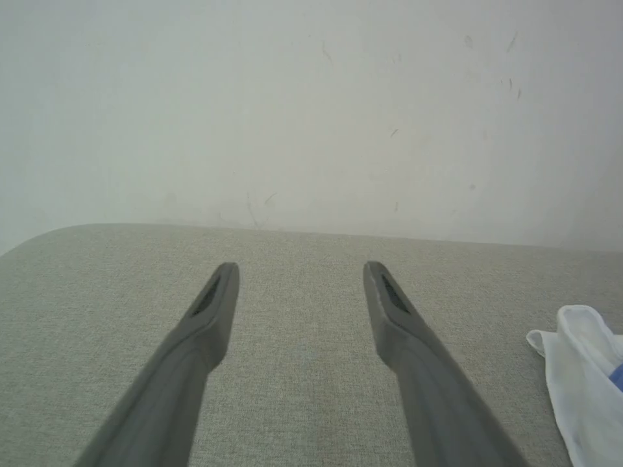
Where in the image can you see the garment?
(581, 369)

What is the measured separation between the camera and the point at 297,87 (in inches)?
18.83

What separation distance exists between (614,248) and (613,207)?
0.323 feet

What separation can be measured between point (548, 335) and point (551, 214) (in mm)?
447

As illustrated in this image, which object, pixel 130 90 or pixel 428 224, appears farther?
pixel 428 224

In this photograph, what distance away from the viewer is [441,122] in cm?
50.0

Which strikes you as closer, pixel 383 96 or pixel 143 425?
pixel 143 425

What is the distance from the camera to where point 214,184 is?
1.900 feet

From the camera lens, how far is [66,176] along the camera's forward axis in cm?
57.4

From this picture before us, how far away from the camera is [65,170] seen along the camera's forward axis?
0.568 meters

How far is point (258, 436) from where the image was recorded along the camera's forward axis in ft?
0.627

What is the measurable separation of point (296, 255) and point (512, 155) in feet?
1.353

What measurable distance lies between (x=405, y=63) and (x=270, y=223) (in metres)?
0.352

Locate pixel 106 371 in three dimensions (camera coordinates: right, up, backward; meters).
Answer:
(-0.144, -0.097, -0.224)

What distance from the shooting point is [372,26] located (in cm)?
42.9

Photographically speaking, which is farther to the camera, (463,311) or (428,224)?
(428,224)

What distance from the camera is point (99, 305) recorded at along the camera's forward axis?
11.18 inches

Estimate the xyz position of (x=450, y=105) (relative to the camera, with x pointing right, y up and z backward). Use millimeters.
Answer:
(215, 198, -485)
